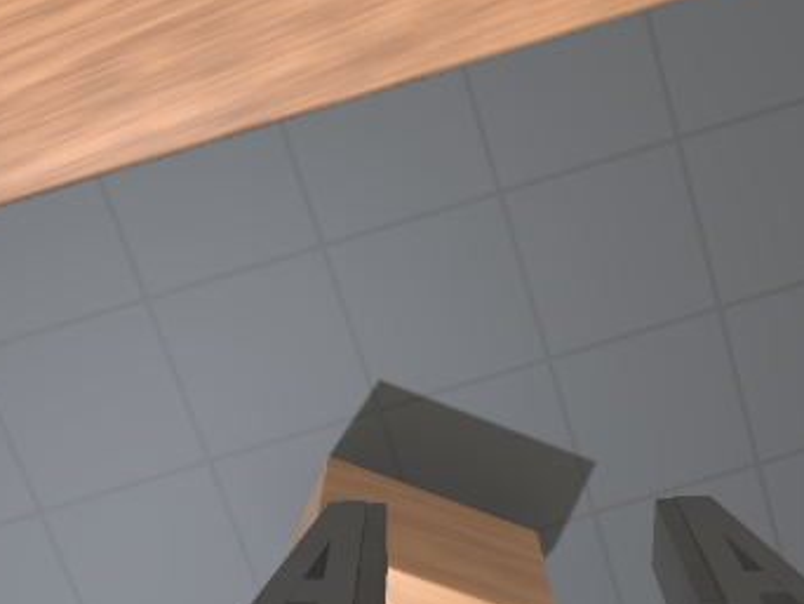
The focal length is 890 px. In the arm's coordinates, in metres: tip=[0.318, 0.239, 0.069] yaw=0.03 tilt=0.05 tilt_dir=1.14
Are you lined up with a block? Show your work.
Block: pixel (452, 591)
Where the gripper would land: (462, 264)
Offset right in the picture ≈ -0.004 m
Offset up in the picture ≈ -0.064 m
Picture right, in the arm's axes = (cos(yaw), sin(yaw)) = (cos(0.03), sin(0.03)) = (1.000, 0.030)
Picture up, in the arm's axes = (-sin(yaw), cos(yaw)) = (-0.030, 1.000)
Move = offset right * picture right + offset up * picture up = -0.004 * (1.000, 0.030) + (-0.064) * (-0.030, 1.000) = (-0.002, -0.064) m
New position = tip + move = (0.318, 0.239) + (-0.002, -0.064) = (0.316, 0.175) m
Distance to move = sqrt((-0.002)^2 + (-0.064)^2) = 0.064 m
Lined up (within 0.02 m)? 0.064 >= 0.02, so no
